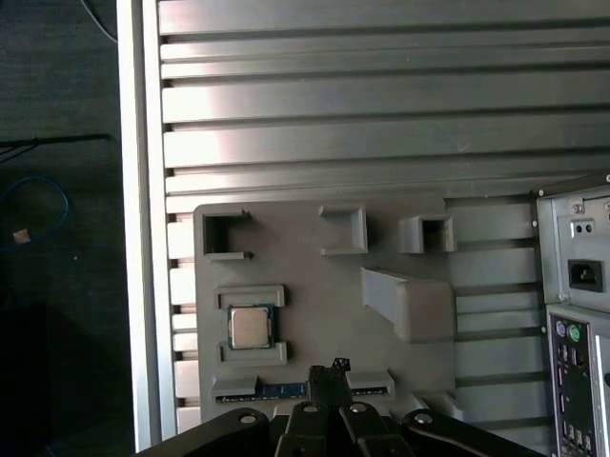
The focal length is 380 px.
Depth reading at the memory stick @ <283, 388>? I need it in centimeters.
31.3 centimeters from the camera.
What distance separates pixel <143, 305> from the camera? I need it in centimeters.
It's roughly 32.6 centimeters from the lens.
Find the depth of pixel <515, 236>. I need it in centimeters.
Somewhere near 33.6 centimeters.
camera to pixel <114, 375> distance pls
I need it in centimeters.
Approximately 114.9 centimeters.
Report the point-to-point distance between the memory stick @ <283, 388> and pixel <215, 344>. I need it in centimeters.
6.8 centimeters or so.
How far is pixel <442, 252> from me, looking through this camera? I need it in centimeters.
32.8 centimeters, roughly.
